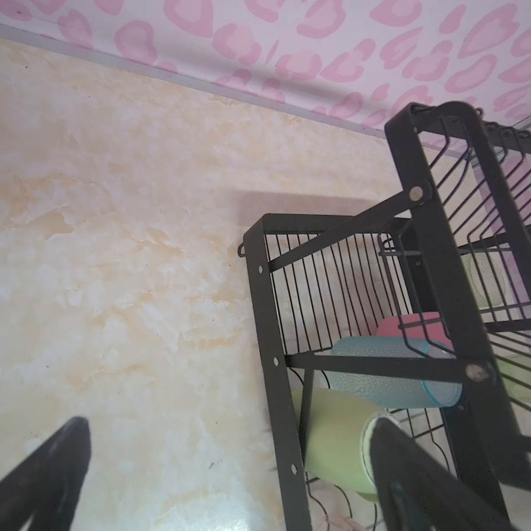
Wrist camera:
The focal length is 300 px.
> Left or right: which way must the jaws travel to line up with the frosted teal tumbler?
right
> lateral offset of the dish rack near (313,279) from the gripper fingers (metres)? Round it.
0.13 meters to the right
> What is the remaining forward travel for the fingers to reach the frosted teal tumbler (metres)? Round it.
0.15 meters
